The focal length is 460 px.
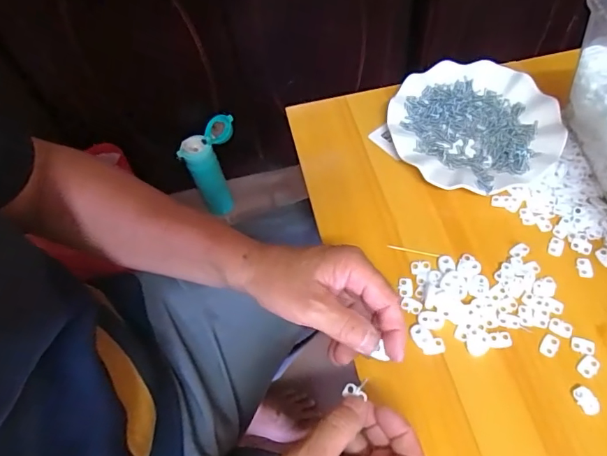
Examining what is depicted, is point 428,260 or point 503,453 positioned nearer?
point 503,453

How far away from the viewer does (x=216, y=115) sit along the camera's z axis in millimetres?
916

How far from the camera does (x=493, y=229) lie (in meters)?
0.445

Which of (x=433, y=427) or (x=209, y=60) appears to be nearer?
(x=433, y=427)

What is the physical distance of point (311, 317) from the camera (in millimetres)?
328

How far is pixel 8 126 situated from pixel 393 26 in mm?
702

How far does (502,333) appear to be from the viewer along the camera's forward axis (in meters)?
0.387

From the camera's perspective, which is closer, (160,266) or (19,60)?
(160,266)

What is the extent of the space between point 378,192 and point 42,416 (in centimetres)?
33.4

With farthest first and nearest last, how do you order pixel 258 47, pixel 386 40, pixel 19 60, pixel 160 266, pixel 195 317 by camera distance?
pixel 386 40
pixel 258 47
pixel 19 60
pixel 195 317
pixel 160 266

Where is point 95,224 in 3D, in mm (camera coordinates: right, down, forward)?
(-171, -3, 392)

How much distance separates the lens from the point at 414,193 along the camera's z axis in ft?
1.569

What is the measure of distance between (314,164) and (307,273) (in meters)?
0.199

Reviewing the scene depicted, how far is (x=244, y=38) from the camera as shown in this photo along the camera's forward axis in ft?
2.672

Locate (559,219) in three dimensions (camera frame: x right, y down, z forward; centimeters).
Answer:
(25.4, -0.8, 43.8)

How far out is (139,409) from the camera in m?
0.368

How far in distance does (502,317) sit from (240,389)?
29.0 cm

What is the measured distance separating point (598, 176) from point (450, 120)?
16.1cm

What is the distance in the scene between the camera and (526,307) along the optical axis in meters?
0.397

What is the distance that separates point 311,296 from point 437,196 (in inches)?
8.39

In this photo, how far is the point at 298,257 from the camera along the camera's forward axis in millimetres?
343

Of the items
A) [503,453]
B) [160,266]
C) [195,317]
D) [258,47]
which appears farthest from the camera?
[258,47]

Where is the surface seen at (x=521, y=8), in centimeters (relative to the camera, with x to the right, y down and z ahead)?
(40.0, -40.4, 81.8)
